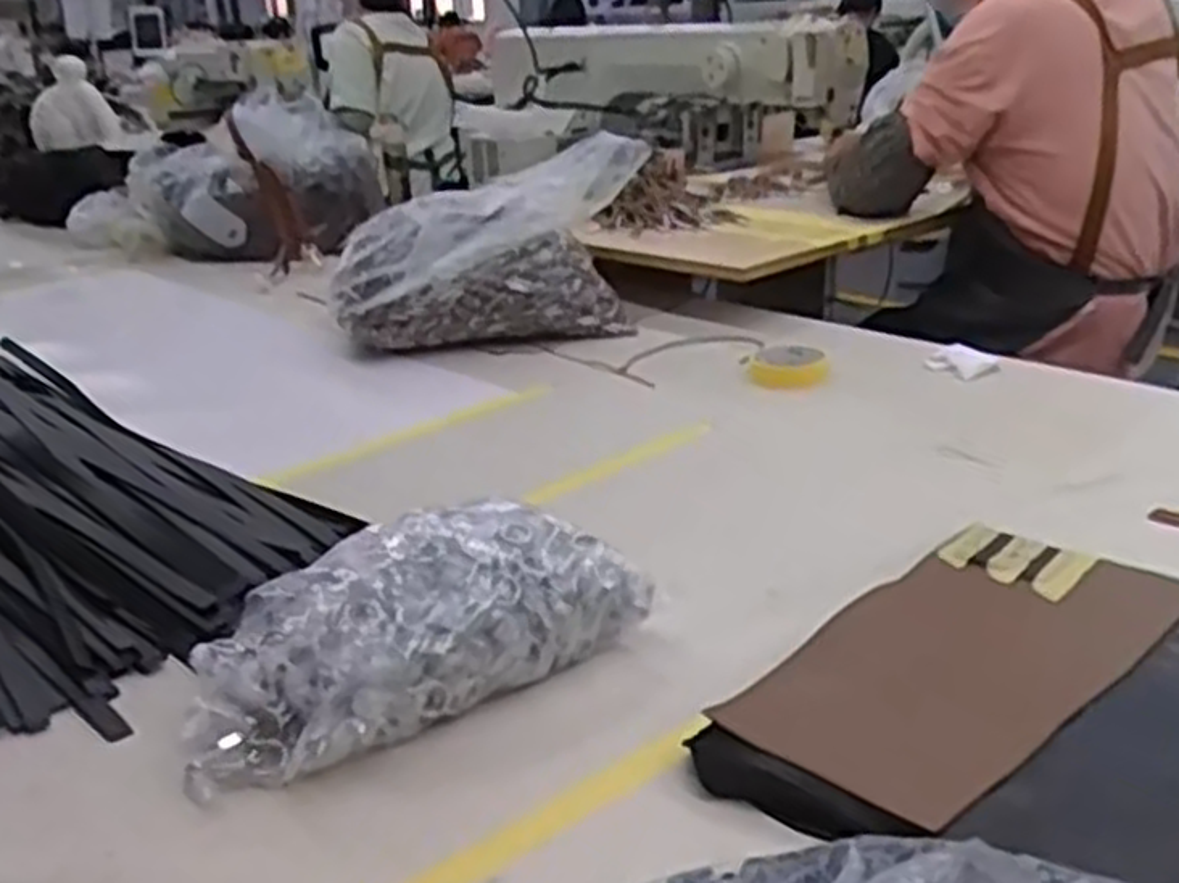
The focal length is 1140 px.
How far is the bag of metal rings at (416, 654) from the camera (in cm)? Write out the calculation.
Opposite edges: (183, 784), (649, 579)
True size ~ 31.3 cm
Apparent size = sqrt((649 - 183)**2 + (784 - 579)**2) = 509 px
Distance from the camera = focal length * true size / apparent size = 1140 * 31.3 / 509 = 70.1 cm
